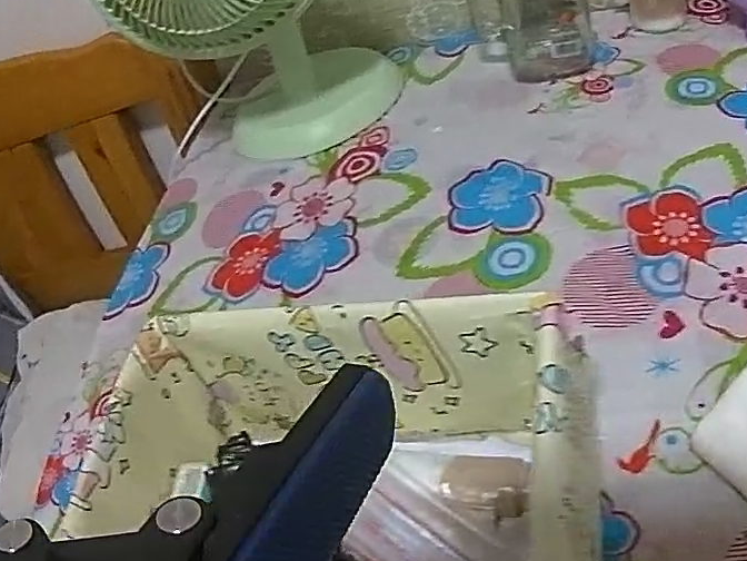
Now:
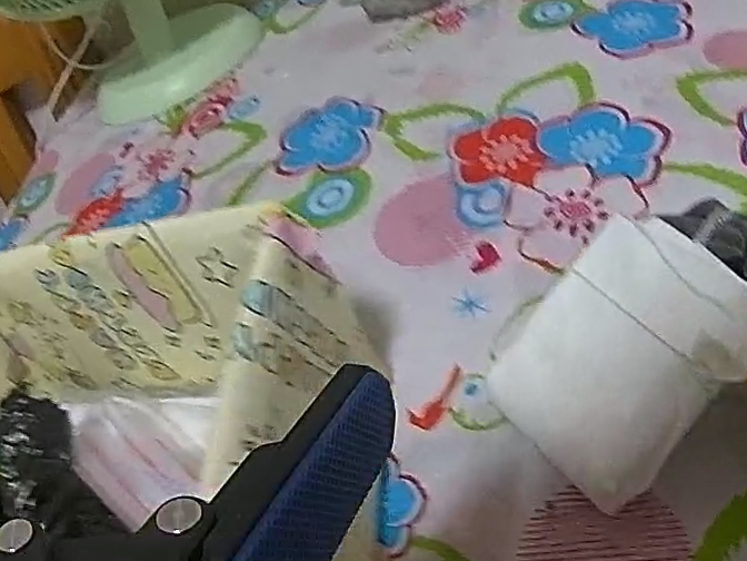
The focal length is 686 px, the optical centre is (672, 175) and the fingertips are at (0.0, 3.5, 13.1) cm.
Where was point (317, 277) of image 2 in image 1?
[575, 354]
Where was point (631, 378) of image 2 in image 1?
out of view
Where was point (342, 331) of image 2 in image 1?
[585, 395]
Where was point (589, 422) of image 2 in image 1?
out of view
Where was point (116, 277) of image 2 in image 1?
[363, 344]
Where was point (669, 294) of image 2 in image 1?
out of view
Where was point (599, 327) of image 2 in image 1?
out of view
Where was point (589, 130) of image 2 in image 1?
out of view
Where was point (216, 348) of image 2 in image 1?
[454, 408]
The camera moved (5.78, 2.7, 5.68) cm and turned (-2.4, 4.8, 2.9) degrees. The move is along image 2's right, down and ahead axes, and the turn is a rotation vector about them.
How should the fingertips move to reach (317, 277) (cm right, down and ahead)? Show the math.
In image 1: (575, 354)
Lens distortion: too large to triangulate
Estimated depth ≈ 19.6 cm
Right of the camera ≈ -11.3 cm
Down from the camera ≈ 3.3 cm
From the fingertips = (right, down, depth) − fingertips = (-11.3, 3.3, 19.6) − (0.0, 3.5, 13.1) = (-11.3, -0.2, 6.5) cm
Would the fingertips close on that exact spot? no
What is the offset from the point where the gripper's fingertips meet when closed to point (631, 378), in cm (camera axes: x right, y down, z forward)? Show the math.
In image 1: out of view, so can't triangulate
Estimated depth ≈ 21.0 cm
Right of the camera ≈ -1.3 cm
Down from the camera ≈ 6.4 cm
From the fingertips = (right, down, depth) − fingertips = (-1.3, 6.4, 21.0) − (0.0, 3.5, 13.1) = (-1.3, 2.9, 7.9) cm
Would the fingertips close on that exact spot? no
